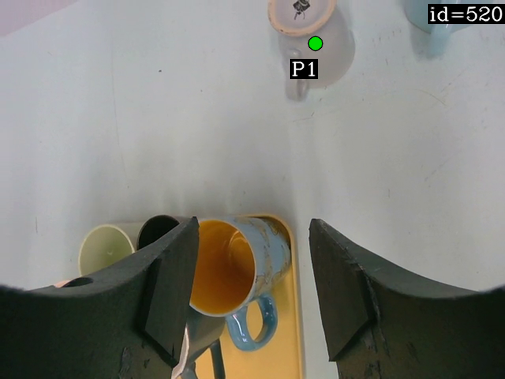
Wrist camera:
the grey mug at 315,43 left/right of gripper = right
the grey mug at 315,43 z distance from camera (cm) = 30
